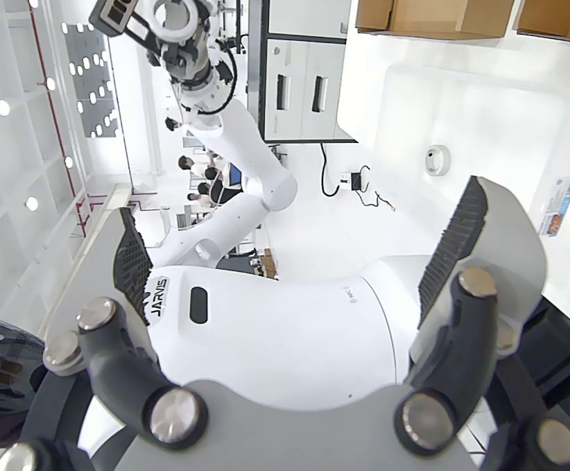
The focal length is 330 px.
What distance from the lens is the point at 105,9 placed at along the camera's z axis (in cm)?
35.2

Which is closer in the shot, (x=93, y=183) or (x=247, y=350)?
(x=247, y=350)

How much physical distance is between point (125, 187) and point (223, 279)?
6355mm

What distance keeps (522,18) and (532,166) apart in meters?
0.165

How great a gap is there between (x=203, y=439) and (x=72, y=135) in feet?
21.921

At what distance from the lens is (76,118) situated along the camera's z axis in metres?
5.445

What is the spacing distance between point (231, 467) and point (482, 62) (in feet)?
1.666

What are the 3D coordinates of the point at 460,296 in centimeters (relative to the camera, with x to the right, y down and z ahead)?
(3.8, 1.4, 7.3)

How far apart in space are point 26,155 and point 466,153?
5832mm

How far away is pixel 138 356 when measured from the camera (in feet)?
0.253

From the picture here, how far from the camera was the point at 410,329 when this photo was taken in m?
0.487

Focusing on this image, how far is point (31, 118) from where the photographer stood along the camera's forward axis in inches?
186.66

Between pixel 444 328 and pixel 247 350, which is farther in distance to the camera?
pixel 247 350

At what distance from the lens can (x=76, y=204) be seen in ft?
19.633

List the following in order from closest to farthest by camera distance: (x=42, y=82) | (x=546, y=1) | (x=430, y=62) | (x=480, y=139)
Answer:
(x=546, y=1)
(x=480, y=139)
(x=430, y=62)
(x=42, y=82)

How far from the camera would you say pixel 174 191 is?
20.144ft

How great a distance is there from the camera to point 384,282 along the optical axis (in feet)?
1.763

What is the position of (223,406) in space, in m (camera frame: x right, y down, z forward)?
(-0.012, 0.031, 0.066)

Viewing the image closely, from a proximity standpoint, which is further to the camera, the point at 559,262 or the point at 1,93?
the point at 1,93

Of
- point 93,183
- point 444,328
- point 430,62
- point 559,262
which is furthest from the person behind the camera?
point 93,183

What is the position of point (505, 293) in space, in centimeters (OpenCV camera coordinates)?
(5.1, 1.4, 7.7)

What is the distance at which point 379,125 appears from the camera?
679 millimetres

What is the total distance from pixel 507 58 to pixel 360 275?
39.1 cm
